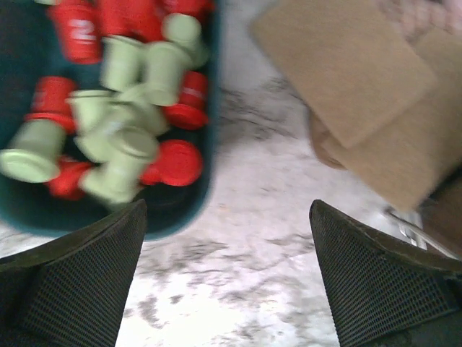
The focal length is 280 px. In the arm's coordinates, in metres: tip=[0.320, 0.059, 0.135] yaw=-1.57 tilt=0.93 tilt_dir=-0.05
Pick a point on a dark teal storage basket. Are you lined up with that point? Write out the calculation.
Dark teal storage basket: at (31, 56)
Spot straight below the gripper: (218, 200)
Error right in the picture ≈ -0.154 m
Error up in the picture ≈ 0.120 m
Picture right, in the arm's axes = (cos(yaw), sin(yaw)) = (cos(-1.57), sin(-1.57)) = (0.001, -1.000)
Picture up, in the arm's axes = (-sin(yaw), cos(yaw)) = (1.000, 0.001)
Move = error right × picture right + error up × picture up = -0.154 × (0.001, -1.000) + 0.120 × (1.000, 0.001) = (0.120, 0.154) m
Target = tip + move = (0.320, 0.059) + (0.120, 0.154) = (0.440, 0.213) m
Length of the move = √(0.120² + 0.154²) = 0.195 m
Lined up (within 0.02 m)? 0.195 ≥ 0.02, so no
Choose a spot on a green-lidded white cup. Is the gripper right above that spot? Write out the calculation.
Green-lidded white cup: at (29, 159)
Spot straight below the gripper: (218, 200)
Error right in the picture ≈ -0.134 m
Error up in the picture ≈ 0.032 m
Picture right, in the arm's axes = (cos(yaw), sin(yaw)) = (cos(-1.57), sin(-1.57)) = (0.001, -1.000)
Picture up, in the arm's axes = (-sin(yaw), cos(yaw)) = (1.000, 0.001)
Move = error right × picture right + error up × picture up = -0.134 × (0.001, -1.000) + 0.032 × (1.000, 0.001) = (0.032, 0.134) m
Target = tip + move = (0.320, 0.059) + (0.032, 0.134) = (0.352, 0.193) m
Length of the move = √(0.032² + 0.134²) = 0.138 m
Lined up (within 0.02 m)? 0.138 ≥ 0.02, so no
